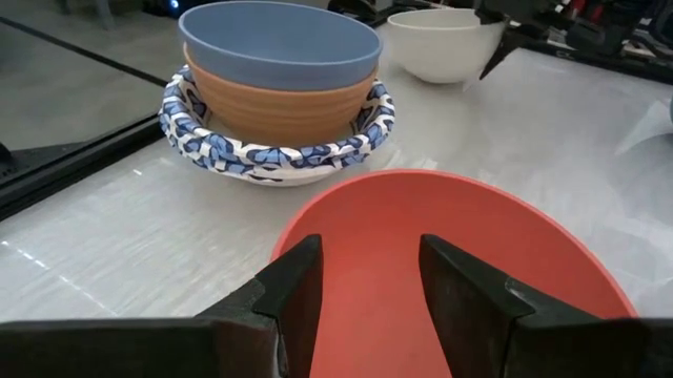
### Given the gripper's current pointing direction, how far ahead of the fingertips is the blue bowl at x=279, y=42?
25.4 cm

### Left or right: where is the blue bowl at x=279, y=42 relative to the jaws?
left

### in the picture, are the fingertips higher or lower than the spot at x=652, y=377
higher

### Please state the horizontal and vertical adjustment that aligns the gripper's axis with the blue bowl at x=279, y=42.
left: 6.8 cm, then up: 7.7 cm

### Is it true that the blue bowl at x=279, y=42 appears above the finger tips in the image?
yes

